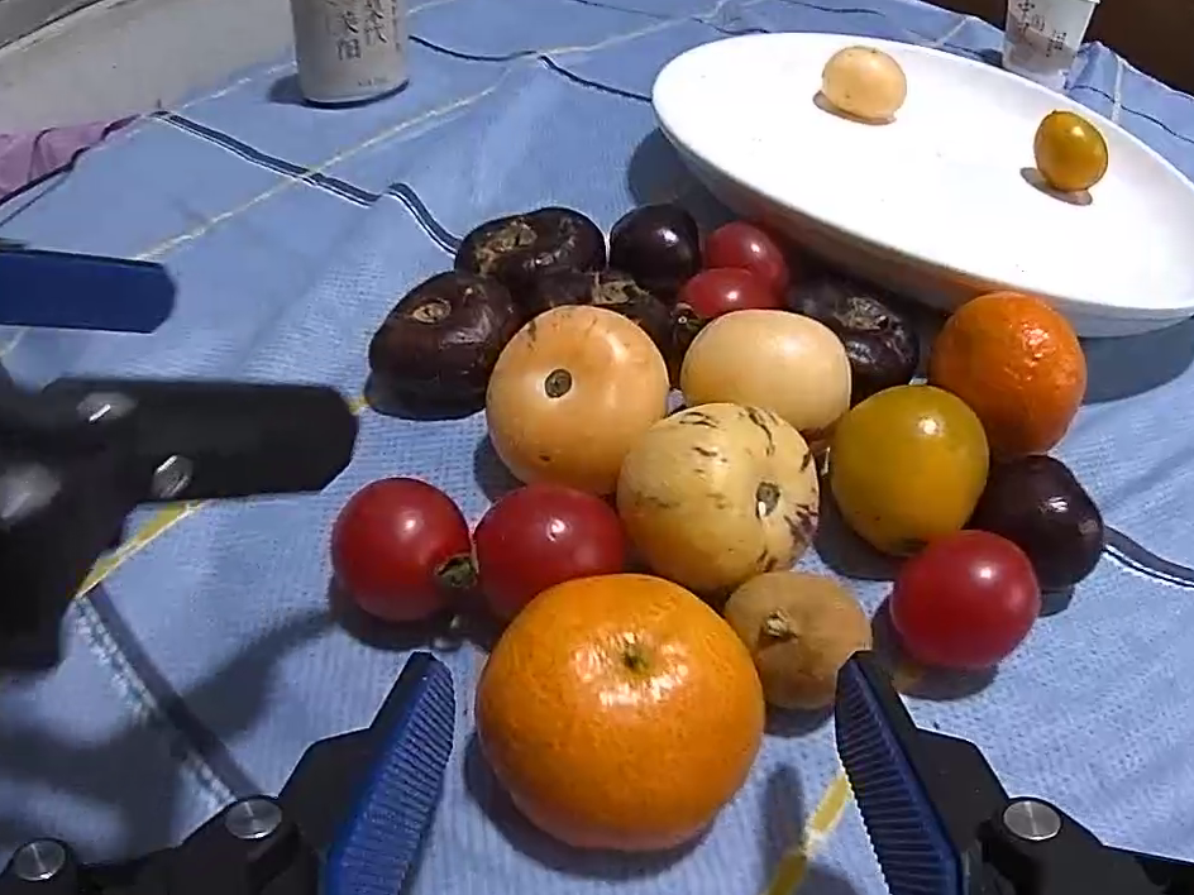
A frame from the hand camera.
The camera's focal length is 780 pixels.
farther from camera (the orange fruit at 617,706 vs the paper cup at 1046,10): the paper cup
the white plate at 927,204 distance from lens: 0.291 metres
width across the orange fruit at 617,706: 0.043 metres
